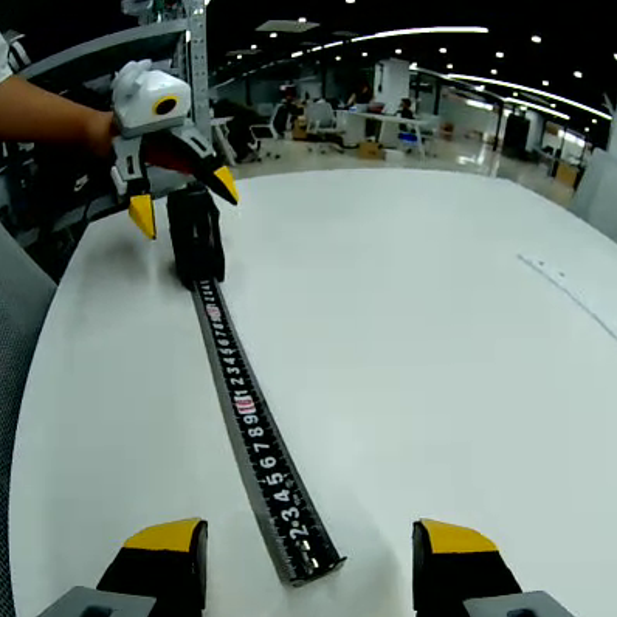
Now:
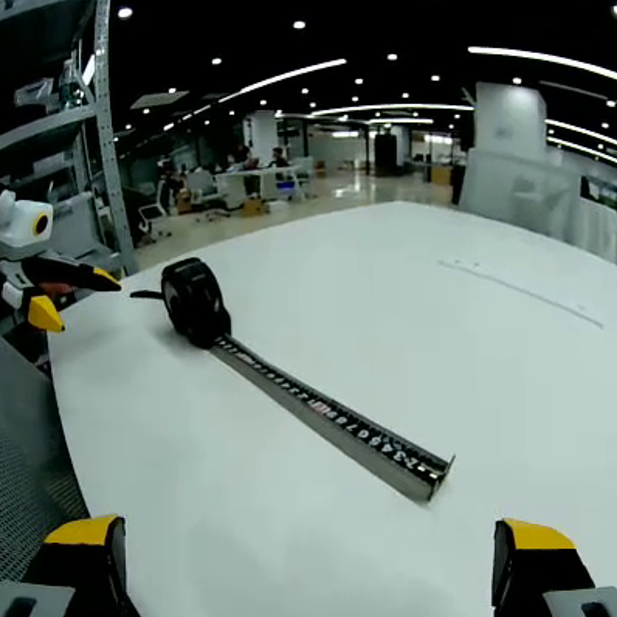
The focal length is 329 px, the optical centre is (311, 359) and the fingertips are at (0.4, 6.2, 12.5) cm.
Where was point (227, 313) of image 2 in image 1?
[222, 255]
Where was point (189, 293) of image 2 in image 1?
[181, 226]
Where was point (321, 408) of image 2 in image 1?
[245, 406]
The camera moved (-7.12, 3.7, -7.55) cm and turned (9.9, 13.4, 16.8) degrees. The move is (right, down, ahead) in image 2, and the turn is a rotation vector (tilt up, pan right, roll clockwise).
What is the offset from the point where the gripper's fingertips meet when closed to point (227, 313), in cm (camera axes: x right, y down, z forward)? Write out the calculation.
Match in image 1: (222, 255)
Lens distortion: small
With the camera's turn undone = (222, 255) rotated by (-9.9, -13.4, -16.8) degrees = (117, 350)
Parallax in x = 117 - 227 = -110 px
Pixels from centre = 117 - 311 = -194 px
Depth = (focal length × move right - pixels from centre × move ahead) / parallax = (329 × (-7.12) - (-194) × (-7.55)) / (-110) = (-2342.48 - 1464.7) / (-110) = -3807.18 / (-110) = 34.6 cm
Right of the camera ≈ -9.1 cm
Down from the camera ≈ -4.9 cm
From the fingertips = (right, down, depth) - fingertips = (-9.1, -4.9, 34.6) - (0.4, 6.2, 12.5) = (-9.5, -11.1, 22.1) cm
Would closing now pinch that exact spot? no
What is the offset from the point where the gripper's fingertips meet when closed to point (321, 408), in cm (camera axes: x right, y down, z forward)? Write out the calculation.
Match in image 1: (245, 406)
Lens distortion: small
With the camera's turn undone = (245, 406) rotated by (-9.9, -13.4, -16.8) degrees = (183, 503)
Parallax in x = 183 - 321 = -138 px
Pixels from centre = 183 - 311 = -128 px
Depth = (focal length × move right - pixels from centre × move ahead) / parallax = (329 × (-7.12) - (-128) × (-7.55)) / (-138) = (-2342.48 - 966.4) / (-138) = -3308.88 / (-138) = 24.0 cm
Right of the camera = (x - centre x) × depth / focal length = (321 - 311) × 24.0 / 329 = 0.7 cm
Down from the camera = (y - centre y) × depth / focal length = (408 - 359) × 24.0 / 329 = 3.6 cm
From the fingertips = (right, down, depth) - fingertips = (0.7, 3.6, 24.0) - (0.4, 6.2, 12.5) = (0.3, -2.6, 11.5) cm
Would closing now pinch that exact spot? no
